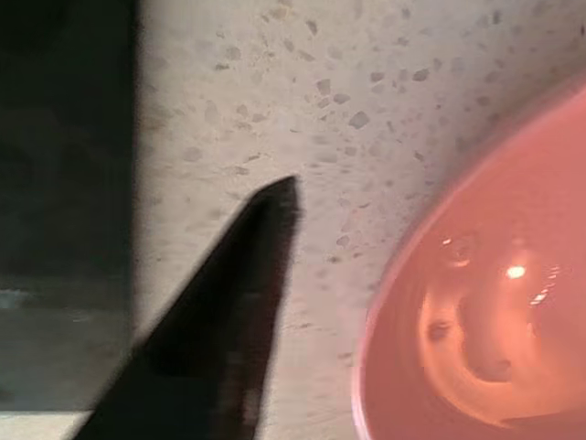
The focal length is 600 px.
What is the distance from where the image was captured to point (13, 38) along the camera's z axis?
0.466 feet

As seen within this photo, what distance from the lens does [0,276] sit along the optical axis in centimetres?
17.1

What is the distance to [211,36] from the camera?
0.144 meters

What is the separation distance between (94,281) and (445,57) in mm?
113

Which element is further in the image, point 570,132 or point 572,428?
point 572,428

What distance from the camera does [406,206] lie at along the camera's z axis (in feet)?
0.571

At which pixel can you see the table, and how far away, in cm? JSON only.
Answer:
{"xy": [377, 35], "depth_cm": 14.6}

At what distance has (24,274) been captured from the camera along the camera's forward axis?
0.172 meters

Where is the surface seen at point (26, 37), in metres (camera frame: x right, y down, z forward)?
(-0.057, -0.040, 0.142)

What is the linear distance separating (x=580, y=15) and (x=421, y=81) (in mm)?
46

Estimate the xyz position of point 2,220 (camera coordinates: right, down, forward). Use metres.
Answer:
(-0.072, 0.000, 0.164)

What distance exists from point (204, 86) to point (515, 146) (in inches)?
3.33

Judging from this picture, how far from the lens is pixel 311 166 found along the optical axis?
0.537 ft

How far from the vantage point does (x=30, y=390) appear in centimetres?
19.1

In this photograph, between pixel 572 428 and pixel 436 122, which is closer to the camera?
pixel 436 122

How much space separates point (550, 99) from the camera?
0.154 meters

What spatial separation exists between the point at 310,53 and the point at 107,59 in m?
0.046
